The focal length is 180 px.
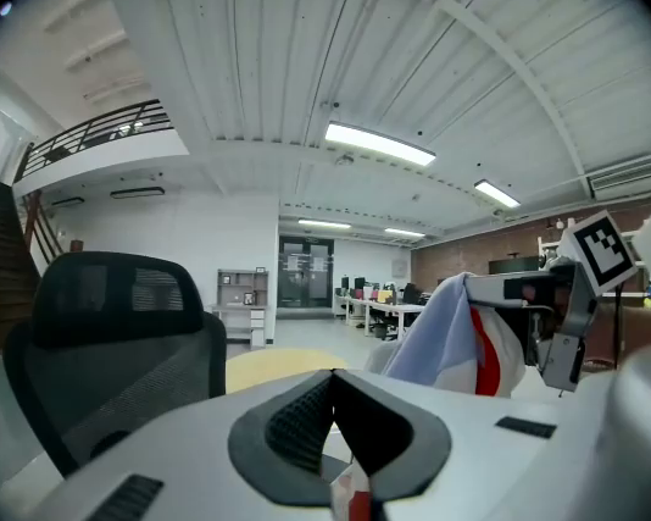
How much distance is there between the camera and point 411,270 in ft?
17.703

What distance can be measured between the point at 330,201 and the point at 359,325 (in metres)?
3.081

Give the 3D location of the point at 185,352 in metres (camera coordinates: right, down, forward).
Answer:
(-0.340, 0.214, 0.350)

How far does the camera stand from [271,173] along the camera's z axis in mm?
2858

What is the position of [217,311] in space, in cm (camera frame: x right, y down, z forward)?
(-181.3, 83.3, 275.3)

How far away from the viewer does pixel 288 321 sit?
477.3cm

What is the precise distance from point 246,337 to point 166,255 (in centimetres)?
207.8

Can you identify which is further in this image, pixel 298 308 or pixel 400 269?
pixel 400 269

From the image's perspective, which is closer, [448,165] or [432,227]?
[448,165]

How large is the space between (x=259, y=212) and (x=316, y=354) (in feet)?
9.774

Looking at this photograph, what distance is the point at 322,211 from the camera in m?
4.338

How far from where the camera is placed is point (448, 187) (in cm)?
276.9

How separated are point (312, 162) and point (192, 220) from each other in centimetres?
238.1

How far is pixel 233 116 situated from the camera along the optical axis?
5.452 ft

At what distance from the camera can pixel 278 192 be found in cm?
346.1

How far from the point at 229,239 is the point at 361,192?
2.578m

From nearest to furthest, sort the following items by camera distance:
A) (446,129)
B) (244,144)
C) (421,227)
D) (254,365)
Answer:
(254,365) < (446,129) < (244,144) < (421,227)

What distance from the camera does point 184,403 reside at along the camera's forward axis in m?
0.295

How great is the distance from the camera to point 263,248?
3.222m

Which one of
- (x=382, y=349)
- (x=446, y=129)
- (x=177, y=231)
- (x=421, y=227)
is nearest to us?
(x=382, y=349)

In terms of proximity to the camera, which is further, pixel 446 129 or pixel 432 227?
pixel 432 227

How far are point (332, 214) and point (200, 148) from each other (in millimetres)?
3072

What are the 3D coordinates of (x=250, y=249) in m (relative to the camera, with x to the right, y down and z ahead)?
(-1.331, -0.207, 3.150)
